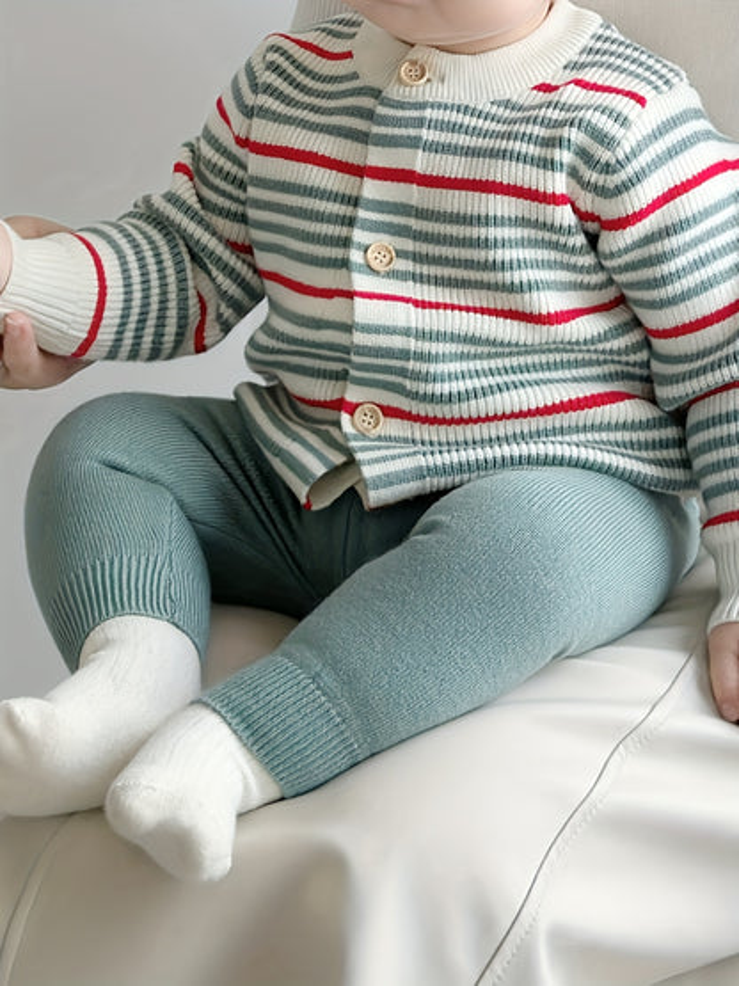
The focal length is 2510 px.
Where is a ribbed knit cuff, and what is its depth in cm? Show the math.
Position in the image: (286, 723)
Edge pixels: (231, 677), (341, 771)
Span in the image = √((341 − 231)² + (771 − 677)²) = 145 px
Real span ≈ 7.4 cm
Depth = focal length × real span ÷ span in the image = 2510 × 7.4 ÷ 145 = 128.1 cm
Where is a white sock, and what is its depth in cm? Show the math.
Position in the image: (189, 795)
Edge pixels: (157, 862), (224, 722)
Span in the image = √((224 − 157)² + (862 − 722)²) = 155 px
Real span ≈ 7.7 cm
Depth = focal length × real span ÷ span in the image = 2510 × 7.7 ÷ 155 = 124.7 cm
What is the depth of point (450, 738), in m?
1.292
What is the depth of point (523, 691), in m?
1.348
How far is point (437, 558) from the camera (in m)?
1.347
